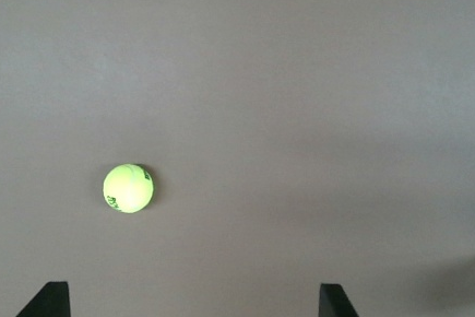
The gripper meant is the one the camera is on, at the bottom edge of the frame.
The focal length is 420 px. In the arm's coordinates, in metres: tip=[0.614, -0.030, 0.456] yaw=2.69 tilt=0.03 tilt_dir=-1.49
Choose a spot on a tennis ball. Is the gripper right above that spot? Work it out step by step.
Tennis ball: at (128, 186)
Where the gripper would land: (218, 169)
Gap right in the picture ≈ -0.123 m
Gap up in the picture ≈ -0.015 m
Picture right, in the arm's axes = (cos(yaw), sin(yaw)) = (cos(2.69), sin(2.69)) = (-0.900, 0.436)
Picture up, in the arm's axes = (-sin(yaw), cos(yaw)) = (-0.436, -0.900)
Move = gap right · picture right + gap up · picture up = -0.123 · (-0.900, 0.436) + (-0.015) · (-0.436, -0.900) = (0.117, -0.040) m
New position = tip + move = (0.614, -0.030) + (0.117, -0.040) = (0.731, -0.070) m
Distance to move = √(0.117² + (-0.040)²) = 0.124 m
Lined up (within 0.02 m)? 0.124 ≥ 0.02, so no
